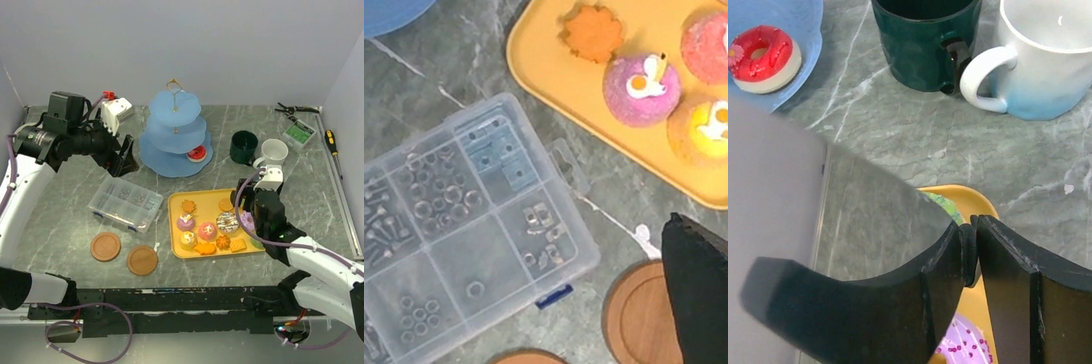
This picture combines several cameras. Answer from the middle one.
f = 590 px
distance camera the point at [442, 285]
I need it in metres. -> 0.385 m
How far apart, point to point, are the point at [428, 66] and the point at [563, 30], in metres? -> 0.105 m
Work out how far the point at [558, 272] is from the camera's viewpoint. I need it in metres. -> 0.398 m
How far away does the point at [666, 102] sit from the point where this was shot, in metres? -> 0.423 m
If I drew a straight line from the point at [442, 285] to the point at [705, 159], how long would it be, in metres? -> 0.209 m
